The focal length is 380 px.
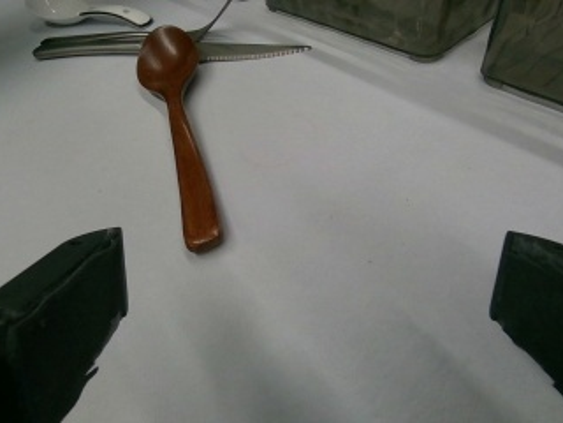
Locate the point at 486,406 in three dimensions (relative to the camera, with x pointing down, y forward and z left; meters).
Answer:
(0.052, 0.104, -0.055)

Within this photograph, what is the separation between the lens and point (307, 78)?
219 mm

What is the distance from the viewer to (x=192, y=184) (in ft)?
0.555

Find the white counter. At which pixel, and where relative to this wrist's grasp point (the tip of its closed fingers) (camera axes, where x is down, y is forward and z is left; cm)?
(387, 177), offset (-2.1, 4.9, -3.9)

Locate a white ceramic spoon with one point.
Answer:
(85, 11)

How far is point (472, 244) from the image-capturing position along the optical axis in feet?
0.444

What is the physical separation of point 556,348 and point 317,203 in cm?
9.9

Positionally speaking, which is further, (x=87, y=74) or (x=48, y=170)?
(x=87, y=74)

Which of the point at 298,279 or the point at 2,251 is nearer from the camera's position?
the point at 298,279

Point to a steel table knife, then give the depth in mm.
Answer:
[248, 53], 246 mm

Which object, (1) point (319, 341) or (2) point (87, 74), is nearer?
(1) point (319, 341)

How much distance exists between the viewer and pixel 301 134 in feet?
0.617

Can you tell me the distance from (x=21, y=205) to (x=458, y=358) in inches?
8.10

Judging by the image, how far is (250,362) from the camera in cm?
12.2

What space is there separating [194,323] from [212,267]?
0.91 inches

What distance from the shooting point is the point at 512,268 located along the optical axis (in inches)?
3.05

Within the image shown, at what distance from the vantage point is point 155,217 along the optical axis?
0.556 feet

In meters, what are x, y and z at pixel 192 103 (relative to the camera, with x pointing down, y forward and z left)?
(-0.064, 0.223, 0.052)

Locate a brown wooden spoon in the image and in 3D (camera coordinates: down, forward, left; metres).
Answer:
(180, 124), at (-0.045, 0.196, 0.053)

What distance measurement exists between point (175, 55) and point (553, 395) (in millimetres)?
229

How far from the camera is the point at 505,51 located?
0.573 feet
